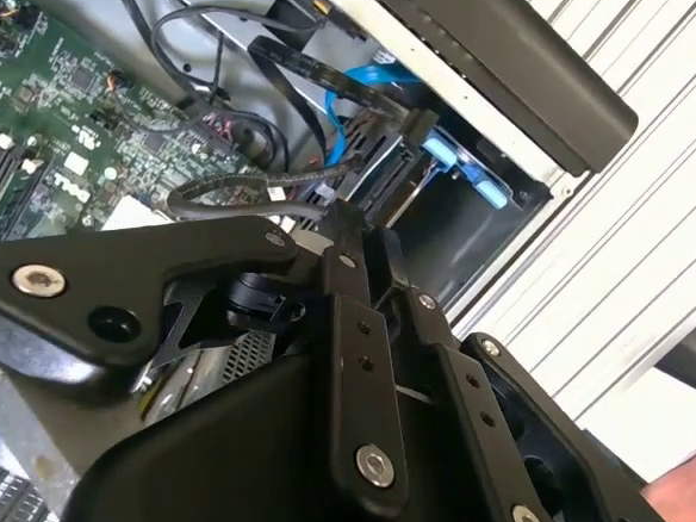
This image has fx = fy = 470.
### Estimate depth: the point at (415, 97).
20.1 cm.

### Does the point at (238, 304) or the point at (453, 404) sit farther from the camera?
The point at (238, 304).

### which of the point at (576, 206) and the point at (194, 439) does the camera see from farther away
The point at (576, 206).

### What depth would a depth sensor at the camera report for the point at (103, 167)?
33.0 cm.

